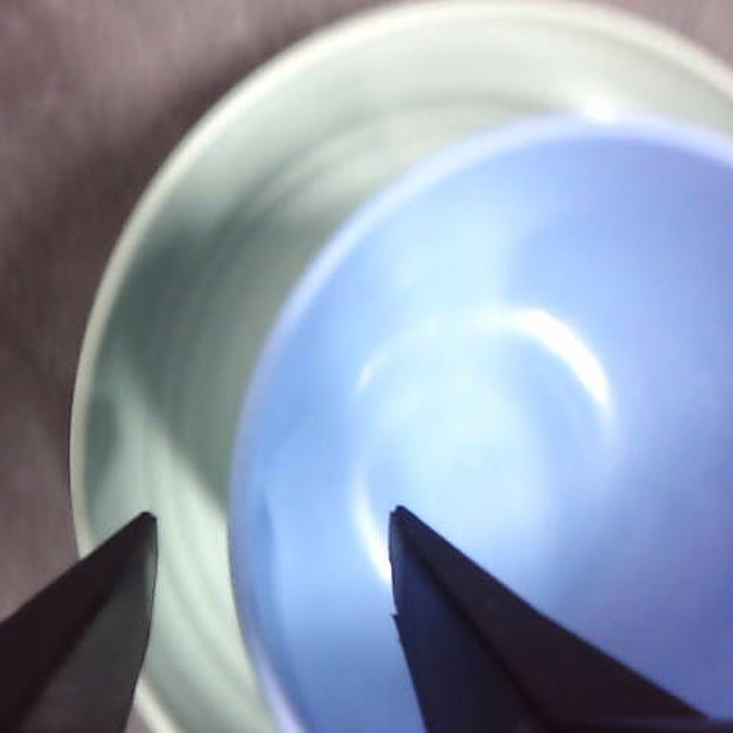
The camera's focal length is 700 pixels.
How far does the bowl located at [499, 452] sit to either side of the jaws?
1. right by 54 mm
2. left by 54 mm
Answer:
1
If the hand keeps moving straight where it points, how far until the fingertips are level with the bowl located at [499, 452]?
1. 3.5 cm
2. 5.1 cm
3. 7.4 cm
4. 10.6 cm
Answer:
2
